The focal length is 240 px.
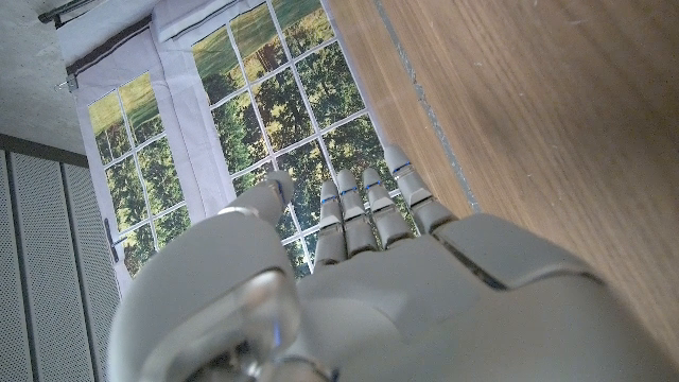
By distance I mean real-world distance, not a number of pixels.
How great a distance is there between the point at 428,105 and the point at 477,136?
0.089 metres

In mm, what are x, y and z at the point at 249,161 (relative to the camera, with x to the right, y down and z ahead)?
(-219, -84, 614)

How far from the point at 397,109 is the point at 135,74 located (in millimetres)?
789

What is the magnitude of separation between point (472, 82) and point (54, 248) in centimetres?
163.4

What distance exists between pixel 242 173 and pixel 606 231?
626mm

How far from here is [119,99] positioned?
70.6cm

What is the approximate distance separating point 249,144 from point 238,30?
0.307 metres

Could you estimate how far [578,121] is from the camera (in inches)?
4.80

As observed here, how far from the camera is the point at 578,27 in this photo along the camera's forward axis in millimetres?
107

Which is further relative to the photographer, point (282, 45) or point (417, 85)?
point (282, 45)

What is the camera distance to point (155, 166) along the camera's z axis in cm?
66.6

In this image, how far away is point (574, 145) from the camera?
0.422 ft

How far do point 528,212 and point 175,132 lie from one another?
0.786 metres

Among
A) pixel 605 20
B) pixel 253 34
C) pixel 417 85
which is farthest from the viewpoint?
pixel 253 34

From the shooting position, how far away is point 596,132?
0.379 feet

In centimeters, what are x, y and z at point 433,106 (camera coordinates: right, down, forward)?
(11.3, -9.5, 26.9)

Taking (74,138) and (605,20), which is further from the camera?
(74,138)

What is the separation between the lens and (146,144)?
0.677 meters

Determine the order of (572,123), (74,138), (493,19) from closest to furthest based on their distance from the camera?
(572,123) < (493,19) < (74,138)

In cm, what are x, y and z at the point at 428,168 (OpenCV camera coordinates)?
(14.1, -4.0, 35.5)

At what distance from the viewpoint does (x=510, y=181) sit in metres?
0.188

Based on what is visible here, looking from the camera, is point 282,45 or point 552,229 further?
point 282,45

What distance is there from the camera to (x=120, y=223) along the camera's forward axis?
67.1 cm
